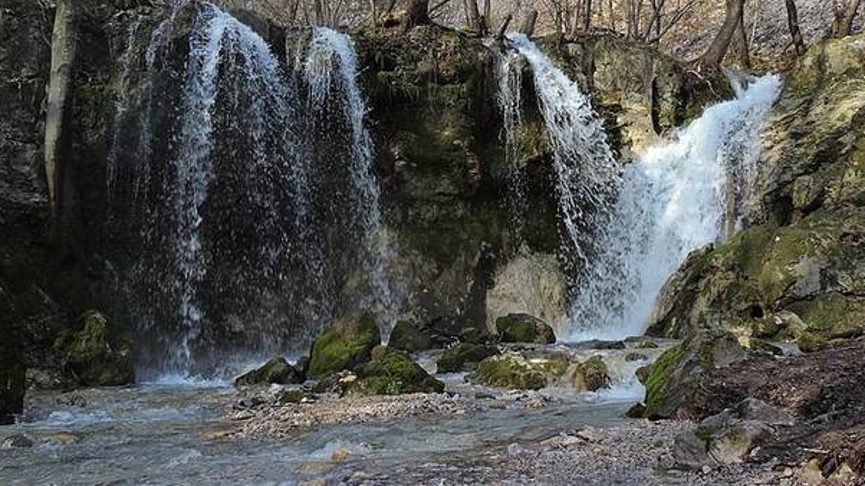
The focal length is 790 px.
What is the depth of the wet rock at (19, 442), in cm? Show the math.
Edge pixels: (2, 443), (33, 442)
Real size ≈ 22.9 cm
Size in the image = √((33 − 2)² + (443 − 442)²) = 31 px
Distance from the camera = focal length × real size / size in the image = 790 × 22.9 / 31 = 583.6 cm
